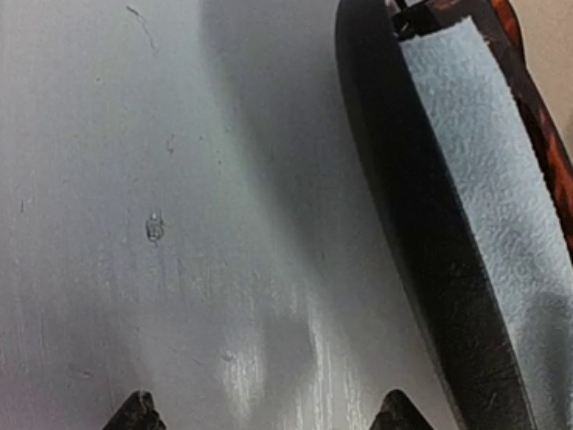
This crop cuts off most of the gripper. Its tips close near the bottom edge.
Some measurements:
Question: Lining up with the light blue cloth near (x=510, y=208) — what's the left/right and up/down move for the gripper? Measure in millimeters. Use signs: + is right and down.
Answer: (+38, -46)

